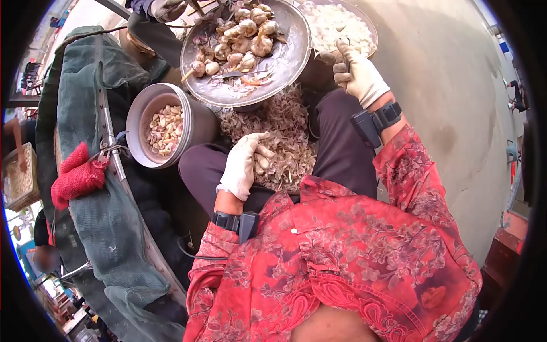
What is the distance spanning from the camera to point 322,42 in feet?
1.455

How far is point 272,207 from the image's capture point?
1.331ft

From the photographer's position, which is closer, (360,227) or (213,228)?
(360,227)

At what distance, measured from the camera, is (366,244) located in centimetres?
20.3

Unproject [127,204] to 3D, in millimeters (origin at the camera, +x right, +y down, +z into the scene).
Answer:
(-394, 116, 360)

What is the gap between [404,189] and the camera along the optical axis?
0.821ft

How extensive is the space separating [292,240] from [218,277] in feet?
0.479

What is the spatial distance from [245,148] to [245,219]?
0.143m

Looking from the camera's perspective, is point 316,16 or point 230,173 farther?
point 316,16

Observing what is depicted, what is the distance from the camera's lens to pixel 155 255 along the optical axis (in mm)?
385

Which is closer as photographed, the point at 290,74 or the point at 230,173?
the point at 230,173

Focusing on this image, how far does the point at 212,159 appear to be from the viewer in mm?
420

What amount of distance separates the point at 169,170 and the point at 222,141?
0.302 metres

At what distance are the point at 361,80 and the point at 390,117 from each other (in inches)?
3.19

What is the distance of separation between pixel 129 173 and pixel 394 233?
70.9 centimetres

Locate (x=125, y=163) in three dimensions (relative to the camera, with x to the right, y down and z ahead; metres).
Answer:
(-0.483, 0.001, 0.443)

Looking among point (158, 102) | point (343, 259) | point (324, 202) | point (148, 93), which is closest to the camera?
point (343, 259)

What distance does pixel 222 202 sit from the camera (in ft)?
1.085

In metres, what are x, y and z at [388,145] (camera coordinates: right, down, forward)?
(0.210, -0.031, 0.256)

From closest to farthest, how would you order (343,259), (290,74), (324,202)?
(343,259) < (324,202) < (290,74)

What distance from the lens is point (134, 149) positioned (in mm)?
547

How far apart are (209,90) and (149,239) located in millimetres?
483

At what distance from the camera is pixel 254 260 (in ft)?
0.790
